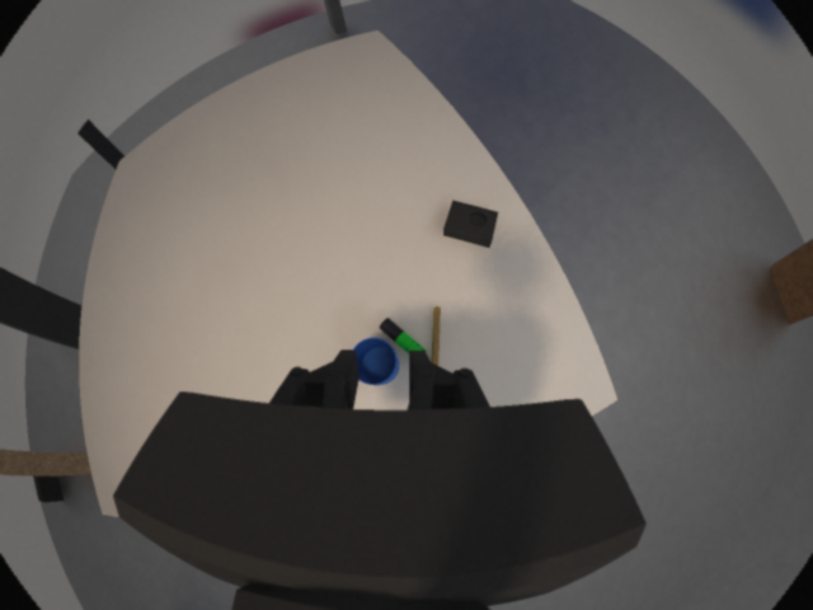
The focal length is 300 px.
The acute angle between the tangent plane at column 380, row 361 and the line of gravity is 90°.
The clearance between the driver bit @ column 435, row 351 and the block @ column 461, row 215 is 4.1 in.
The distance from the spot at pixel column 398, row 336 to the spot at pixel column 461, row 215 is 7.5 in.
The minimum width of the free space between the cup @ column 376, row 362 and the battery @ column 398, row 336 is 0.3 in.
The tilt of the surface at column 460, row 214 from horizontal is 0°.
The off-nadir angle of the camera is 18°.
